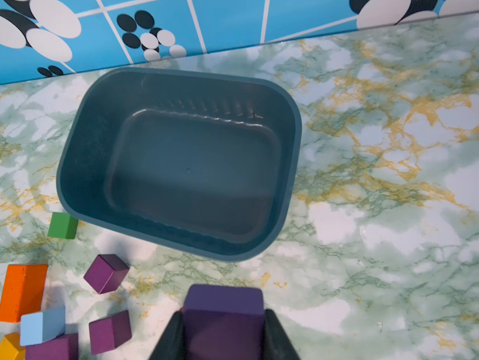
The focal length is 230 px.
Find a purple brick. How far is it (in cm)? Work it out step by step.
Position in the image: (54, 354)
Edges: (25, 355), (78, 349)
Apparent span = sqrt((78 - 25)^2 + (355 - 349)^2) = 53 px
True span: about 5.8 cm
Distance from the camera = focal length * true span / apparent span = 230 * 5.8 / 53 = 25.2 cm
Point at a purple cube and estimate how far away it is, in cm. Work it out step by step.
Position in the image: (107, 271)
Edges: (94, 260), (119, 285)
Apparent span = sqrt((119 - 94)^2 + (285 - 260)^2) = 35 px
True span: about 3.9 cm
Distance from the camera = focal length * true span / apparent span = 230 * 3.9 / 35 = 25.6 cm
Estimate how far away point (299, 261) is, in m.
0.25
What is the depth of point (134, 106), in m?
0.31
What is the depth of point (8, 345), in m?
0.27
